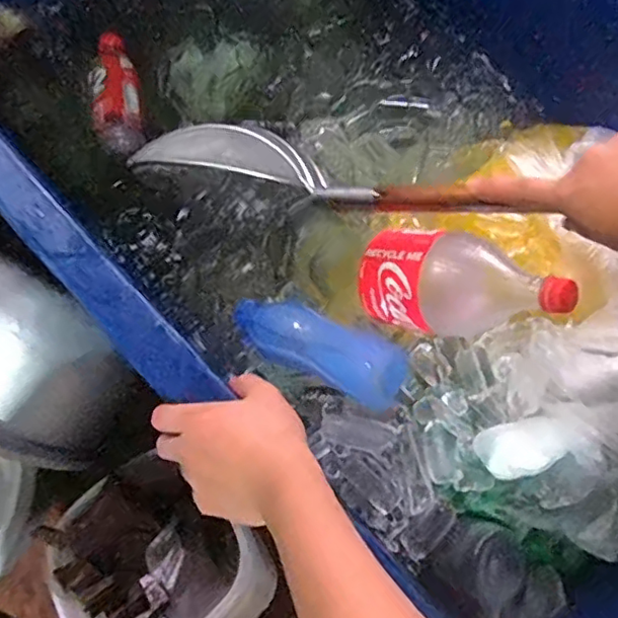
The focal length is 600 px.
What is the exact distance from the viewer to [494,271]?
21.14 inches

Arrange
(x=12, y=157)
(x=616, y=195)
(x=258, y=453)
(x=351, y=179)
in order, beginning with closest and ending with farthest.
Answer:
1. (x=616, y=195)
2. (x=258, y=453)
3. (x=12, y=157)
4. (x=351, y=179)

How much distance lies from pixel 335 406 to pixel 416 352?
104mm

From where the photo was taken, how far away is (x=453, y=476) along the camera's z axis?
0.598 meters

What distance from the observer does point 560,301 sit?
1.622 ft

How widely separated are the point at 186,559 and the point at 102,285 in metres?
0.410

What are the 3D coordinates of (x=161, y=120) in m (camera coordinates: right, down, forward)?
(-0.180, -0.230, 0.738)

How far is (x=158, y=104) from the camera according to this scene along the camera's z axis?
2.455ft

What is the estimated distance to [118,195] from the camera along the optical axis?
721 millimetres

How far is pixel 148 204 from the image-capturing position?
28.37 inches

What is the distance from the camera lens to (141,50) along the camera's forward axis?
2.513 feet

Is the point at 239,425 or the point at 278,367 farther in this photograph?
the point at 278,367

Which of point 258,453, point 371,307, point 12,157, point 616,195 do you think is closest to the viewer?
point 616,195

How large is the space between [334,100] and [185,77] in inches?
7.52

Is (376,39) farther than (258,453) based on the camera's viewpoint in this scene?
Yes

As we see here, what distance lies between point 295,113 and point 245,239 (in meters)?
0.165

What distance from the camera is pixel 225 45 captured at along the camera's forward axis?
0.757 meters

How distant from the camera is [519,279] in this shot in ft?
1.740

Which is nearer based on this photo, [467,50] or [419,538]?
[419,538]

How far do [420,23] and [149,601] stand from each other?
0.769 meters

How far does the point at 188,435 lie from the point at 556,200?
12.24 inches

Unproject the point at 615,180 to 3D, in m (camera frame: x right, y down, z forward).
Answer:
(0.185, -0.078, 0.365)

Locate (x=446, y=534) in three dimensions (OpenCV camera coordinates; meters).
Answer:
(0.132, 0.217, 0.582)
